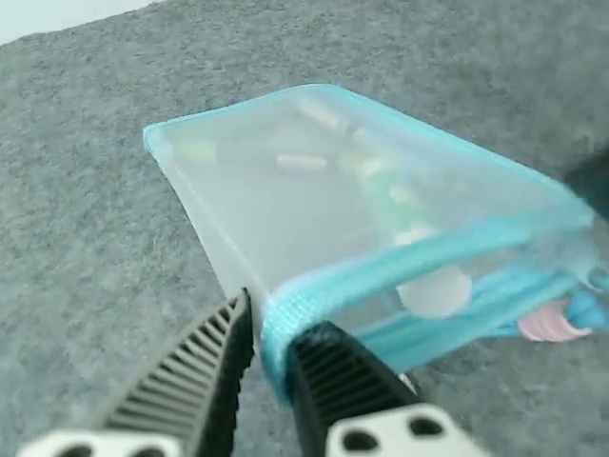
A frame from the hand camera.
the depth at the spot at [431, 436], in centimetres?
7.5
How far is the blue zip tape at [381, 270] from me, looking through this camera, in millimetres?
117
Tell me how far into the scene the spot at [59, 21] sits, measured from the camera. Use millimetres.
336
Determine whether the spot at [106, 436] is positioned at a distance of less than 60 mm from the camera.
No.
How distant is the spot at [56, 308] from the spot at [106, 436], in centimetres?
16.9
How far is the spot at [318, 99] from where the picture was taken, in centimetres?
25.6
